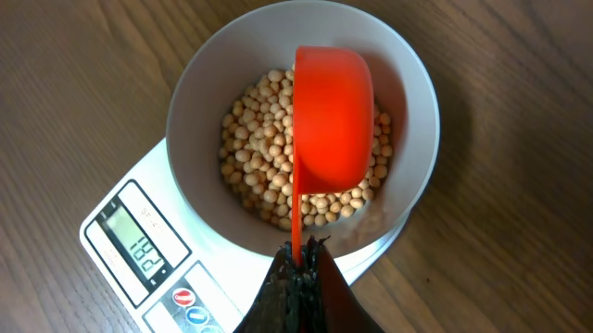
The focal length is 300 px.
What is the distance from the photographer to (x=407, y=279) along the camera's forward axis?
19.1 cm

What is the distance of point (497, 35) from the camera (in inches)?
8.32

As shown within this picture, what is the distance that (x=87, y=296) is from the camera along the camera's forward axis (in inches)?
8.49

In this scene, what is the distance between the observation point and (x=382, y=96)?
0.526 ft

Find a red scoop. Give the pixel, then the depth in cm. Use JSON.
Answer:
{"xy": [331, 110], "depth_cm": 10.6}

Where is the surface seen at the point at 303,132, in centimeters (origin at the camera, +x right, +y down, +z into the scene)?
(0.3, -1.1, 10.5)

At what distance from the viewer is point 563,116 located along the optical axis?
19.6 cm

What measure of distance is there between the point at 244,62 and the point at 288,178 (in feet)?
0.222

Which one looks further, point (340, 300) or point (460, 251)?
point (460, 251)

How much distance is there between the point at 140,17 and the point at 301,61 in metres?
0.210

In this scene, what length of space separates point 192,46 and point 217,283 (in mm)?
181

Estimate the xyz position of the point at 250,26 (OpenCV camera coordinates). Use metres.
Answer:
(-0.021, -0.068, 0.147)

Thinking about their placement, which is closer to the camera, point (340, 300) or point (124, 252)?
point (340, 300)

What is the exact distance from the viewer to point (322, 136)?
0.105 metres

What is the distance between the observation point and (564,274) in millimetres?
180

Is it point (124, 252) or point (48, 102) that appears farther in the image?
point (48, 102)

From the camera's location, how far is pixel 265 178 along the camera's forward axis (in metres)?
0.160

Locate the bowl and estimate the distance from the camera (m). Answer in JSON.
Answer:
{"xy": [205, 102], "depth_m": 0.158}

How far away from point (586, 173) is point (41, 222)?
1.265ft
